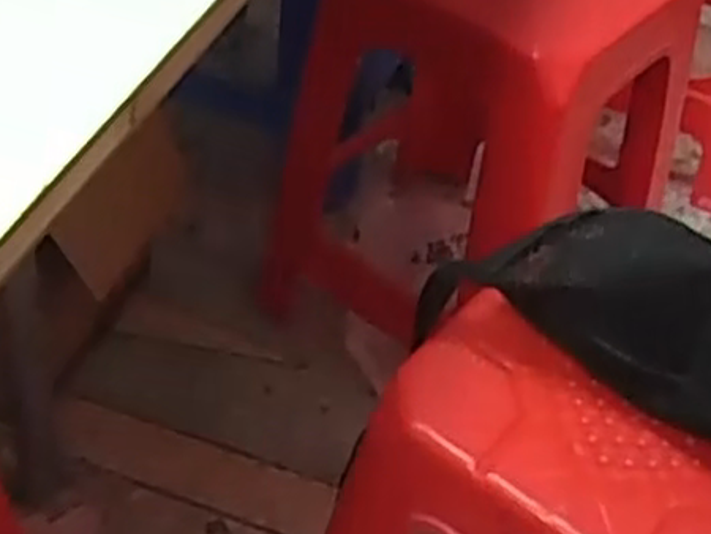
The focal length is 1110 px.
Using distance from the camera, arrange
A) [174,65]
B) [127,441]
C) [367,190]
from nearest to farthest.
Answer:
[174,65] < [127,441] < [367,190]

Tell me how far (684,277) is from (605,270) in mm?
43

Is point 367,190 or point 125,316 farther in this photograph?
point 367,190

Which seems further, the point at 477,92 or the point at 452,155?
the point at 452,155

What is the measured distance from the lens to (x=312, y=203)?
136.5 centimetres

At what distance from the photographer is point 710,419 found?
64.3 centimetres

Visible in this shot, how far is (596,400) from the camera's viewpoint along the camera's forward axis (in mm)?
697

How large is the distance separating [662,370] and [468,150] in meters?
0.881

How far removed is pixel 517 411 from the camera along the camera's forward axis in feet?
2.222

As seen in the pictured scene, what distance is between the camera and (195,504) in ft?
3.646

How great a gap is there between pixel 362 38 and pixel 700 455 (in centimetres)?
55.4

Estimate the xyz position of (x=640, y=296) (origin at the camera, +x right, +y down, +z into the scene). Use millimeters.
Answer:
(163, 16, 637)

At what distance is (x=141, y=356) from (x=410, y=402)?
60.7cm

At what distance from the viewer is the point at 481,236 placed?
119.8 cm

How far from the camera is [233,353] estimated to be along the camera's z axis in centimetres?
124.4

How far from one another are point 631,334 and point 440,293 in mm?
116

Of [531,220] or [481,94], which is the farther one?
[481,94]

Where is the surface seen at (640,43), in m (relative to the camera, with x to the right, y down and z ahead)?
(0.257, -0.202, 0.992)

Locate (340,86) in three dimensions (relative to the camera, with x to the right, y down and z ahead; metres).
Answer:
(-0.016, -0.190, 1.153)

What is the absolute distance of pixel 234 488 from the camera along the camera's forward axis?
112.8cm

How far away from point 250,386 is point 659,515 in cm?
63.8

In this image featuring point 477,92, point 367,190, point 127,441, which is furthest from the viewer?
point 367,190

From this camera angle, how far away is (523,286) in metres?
0.664
